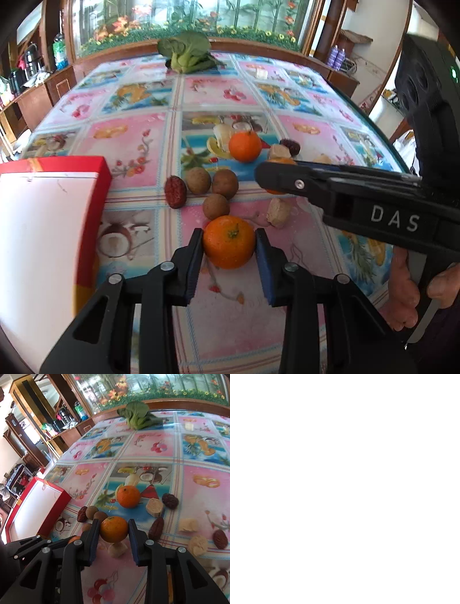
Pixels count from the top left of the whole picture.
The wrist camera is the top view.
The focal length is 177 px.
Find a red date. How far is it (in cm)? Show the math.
Pixel: (175, 192)
Endpoints: (175, 175), (175, 209)
Span in pixels = 209 - 175 = 34 px
True span: about 2.8 cm
Distance = focal length * true span / span in pixels = 177 * 2.8 / 34 = 14.6 cm
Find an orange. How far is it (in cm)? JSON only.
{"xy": [229, 242], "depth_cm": 10.2}
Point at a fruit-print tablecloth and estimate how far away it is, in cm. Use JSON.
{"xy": [138, 144], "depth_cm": 18.2}
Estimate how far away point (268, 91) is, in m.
0.313
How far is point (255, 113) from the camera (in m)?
0.248
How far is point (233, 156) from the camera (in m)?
0.176
